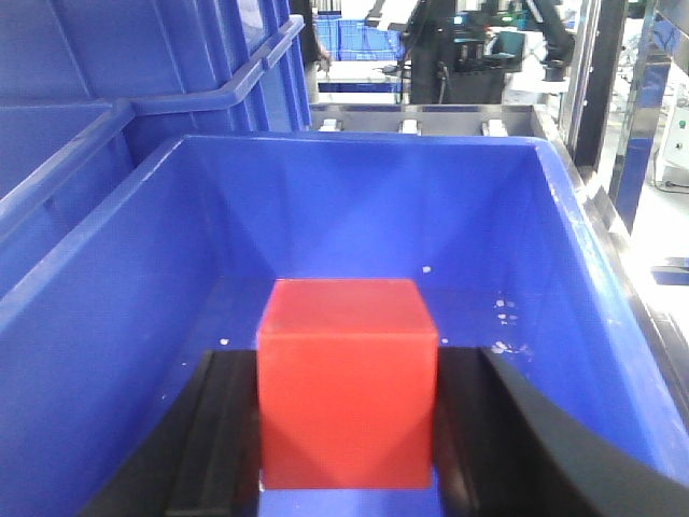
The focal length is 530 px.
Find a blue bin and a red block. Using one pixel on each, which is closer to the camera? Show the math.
Blue bin: pixel (164, 277), depth ≈ 46.9 cm
Red block: pixel (348, 347), depth ≈ 10.2 cm
Compare the depths: 10.2 < 46.9
Closer: red block
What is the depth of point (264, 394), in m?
0.104
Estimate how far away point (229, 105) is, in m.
0.514
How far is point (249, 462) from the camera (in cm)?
9.0
